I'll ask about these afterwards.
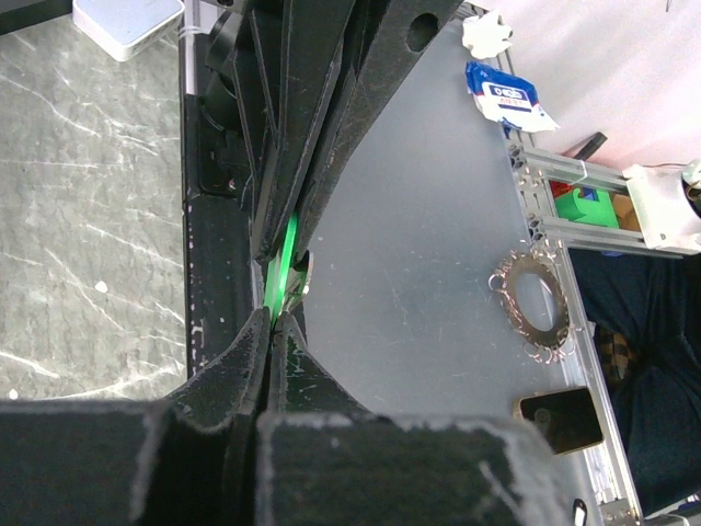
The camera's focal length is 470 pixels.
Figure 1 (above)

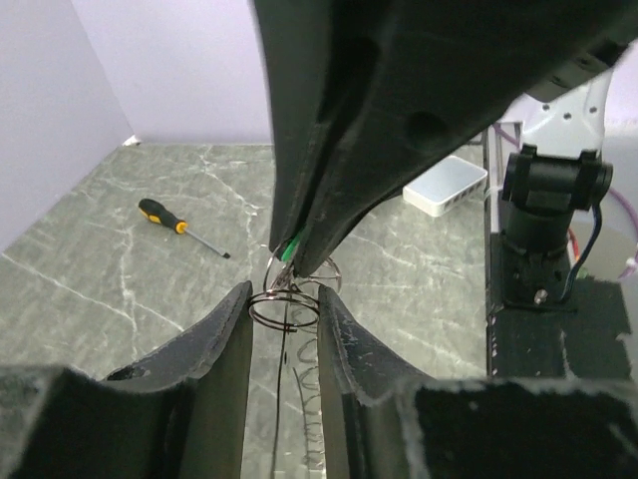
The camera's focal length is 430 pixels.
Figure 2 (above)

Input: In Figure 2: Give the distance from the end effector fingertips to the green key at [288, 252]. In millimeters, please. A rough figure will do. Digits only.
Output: 27
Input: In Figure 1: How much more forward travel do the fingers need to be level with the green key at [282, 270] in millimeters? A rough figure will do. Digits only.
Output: 10
